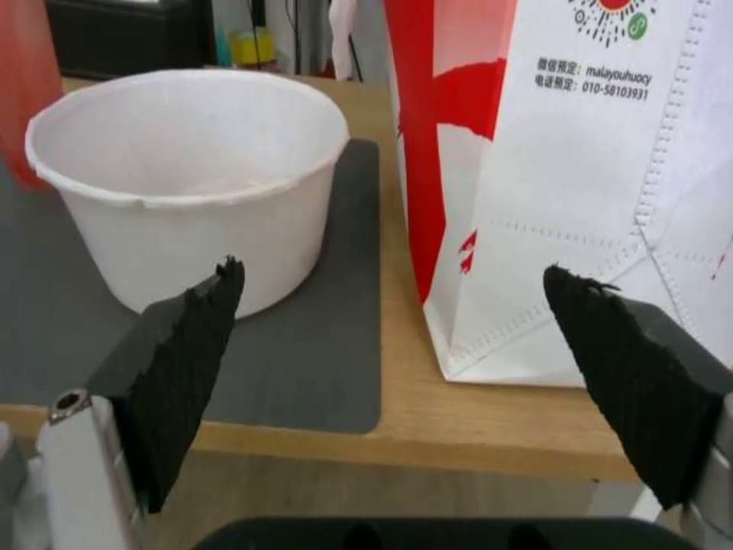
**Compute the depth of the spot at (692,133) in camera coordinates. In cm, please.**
19.0 centimeters.

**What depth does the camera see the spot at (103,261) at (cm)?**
25.8 centimeters.

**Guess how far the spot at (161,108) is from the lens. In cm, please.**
37.1 centimeters.

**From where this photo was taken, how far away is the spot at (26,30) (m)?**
0.334 meters.

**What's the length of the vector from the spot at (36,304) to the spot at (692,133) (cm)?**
44.0 centimeters.

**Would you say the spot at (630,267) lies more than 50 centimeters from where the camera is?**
No.

